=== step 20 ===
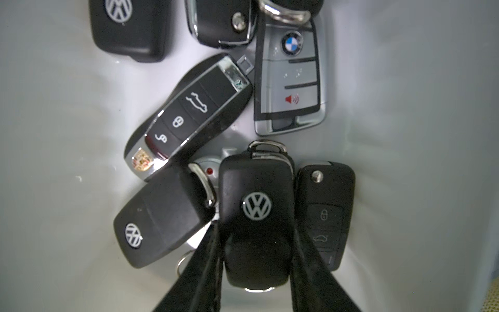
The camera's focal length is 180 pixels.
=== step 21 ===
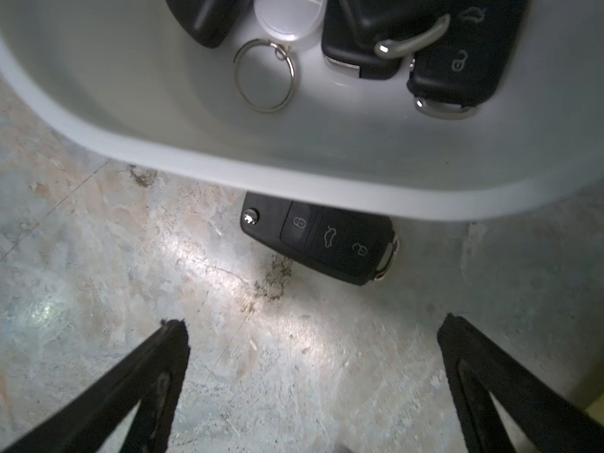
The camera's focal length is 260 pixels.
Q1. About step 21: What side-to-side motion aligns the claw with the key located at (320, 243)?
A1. right: 0.5 cm

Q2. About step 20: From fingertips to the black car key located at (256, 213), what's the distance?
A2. approximately 2.8 cm

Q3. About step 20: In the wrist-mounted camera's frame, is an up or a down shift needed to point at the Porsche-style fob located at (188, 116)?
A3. up

